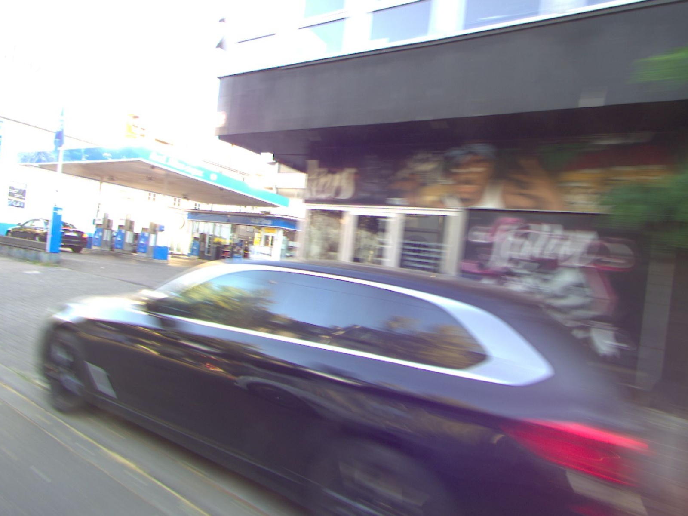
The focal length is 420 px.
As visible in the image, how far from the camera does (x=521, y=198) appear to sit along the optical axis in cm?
644

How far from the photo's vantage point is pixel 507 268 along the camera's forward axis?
20.7 ft

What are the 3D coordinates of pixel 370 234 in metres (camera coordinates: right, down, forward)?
(0.78, -0.66, 12.56)

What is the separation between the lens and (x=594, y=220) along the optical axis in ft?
18.7

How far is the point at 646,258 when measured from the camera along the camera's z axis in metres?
5.35

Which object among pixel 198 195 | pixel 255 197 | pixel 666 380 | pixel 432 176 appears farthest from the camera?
pixel 198 195

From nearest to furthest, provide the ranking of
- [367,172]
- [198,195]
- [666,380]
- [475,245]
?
[666,380]
[475,245]
[367,172]
[198,195]

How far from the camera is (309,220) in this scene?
882 centimetres

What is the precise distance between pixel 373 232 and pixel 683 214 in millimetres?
8574

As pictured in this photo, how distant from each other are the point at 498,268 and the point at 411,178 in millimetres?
2206

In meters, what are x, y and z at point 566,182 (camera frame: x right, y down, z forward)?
(3.26, -1.06, 6.11)

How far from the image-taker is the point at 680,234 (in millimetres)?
4899

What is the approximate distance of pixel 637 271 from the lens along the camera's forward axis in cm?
541

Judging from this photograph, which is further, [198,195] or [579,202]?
[198,195]

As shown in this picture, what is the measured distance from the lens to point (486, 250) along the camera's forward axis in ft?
21.3

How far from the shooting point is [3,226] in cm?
3063

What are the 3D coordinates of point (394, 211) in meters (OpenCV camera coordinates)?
(0.92, -0.81, 7.67)

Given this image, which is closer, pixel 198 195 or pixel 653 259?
pixel 653 259

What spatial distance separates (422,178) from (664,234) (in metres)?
3.64

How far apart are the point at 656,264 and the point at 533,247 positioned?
1.52 m

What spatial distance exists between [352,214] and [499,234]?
284 centimetres

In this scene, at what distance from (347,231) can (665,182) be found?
5.04 metres

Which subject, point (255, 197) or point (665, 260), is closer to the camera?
point (665, 260)
